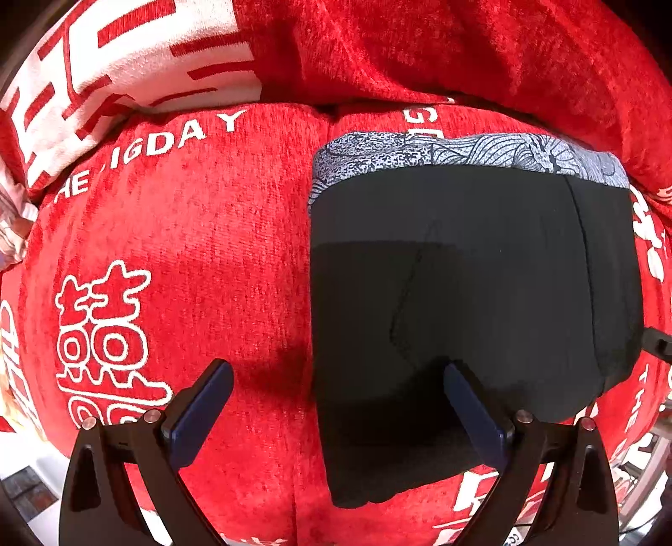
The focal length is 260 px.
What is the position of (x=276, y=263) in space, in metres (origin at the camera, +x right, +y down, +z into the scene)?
(-0.044, -0.015, 0.180)

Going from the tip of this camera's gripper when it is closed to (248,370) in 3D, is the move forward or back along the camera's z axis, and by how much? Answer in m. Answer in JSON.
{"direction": "forward", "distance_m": 0.036}

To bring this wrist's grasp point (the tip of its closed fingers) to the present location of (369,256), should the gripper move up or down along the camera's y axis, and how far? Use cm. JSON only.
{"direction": "up", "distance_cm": 4.8}

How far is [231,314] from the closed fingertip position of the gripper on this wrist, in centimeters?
8.5

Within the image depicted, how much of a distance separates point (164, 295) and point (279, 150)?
14.8 cm

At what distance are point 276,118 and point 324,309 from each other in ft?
0.601

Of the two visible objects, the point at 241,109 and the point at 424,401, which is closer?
the point at 424,401

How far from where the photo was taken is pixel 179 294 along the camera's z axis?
0.550 ft

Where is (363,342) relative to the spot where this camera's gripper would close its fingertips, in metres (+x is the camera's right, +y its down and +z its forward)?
(0.012, -0.009, -0.013)

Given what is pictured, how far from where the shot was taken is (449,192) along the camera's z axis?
11.9cm

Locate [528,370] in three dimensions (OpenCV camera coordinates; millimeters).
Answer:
(101, 45, 105)

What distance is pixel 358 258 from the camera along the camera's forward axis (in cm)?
12.4

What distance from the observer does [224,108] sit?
0.193 meters

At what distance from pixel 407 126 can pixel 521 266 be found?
165mm

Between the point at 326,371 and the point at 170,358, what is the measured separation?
12.5cm

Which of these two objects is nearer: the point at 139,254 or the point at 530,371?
the point at 530,371

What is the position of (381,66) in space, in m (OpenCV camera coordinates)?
(0.039, -0.192, 0.165)

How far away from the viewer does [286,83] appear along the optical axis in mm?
179

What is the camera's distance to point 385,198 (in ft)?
0.407

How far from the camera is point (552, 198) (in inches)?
4.42

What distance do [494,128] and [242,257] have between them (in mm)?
266

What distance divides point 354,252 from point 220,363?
8.1 cm

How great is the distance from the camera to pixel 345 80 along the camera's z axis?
166mm

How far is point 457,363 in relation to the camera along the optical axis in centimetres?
10.1

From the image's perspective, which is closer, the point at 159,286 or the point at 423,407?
the point at 423,407
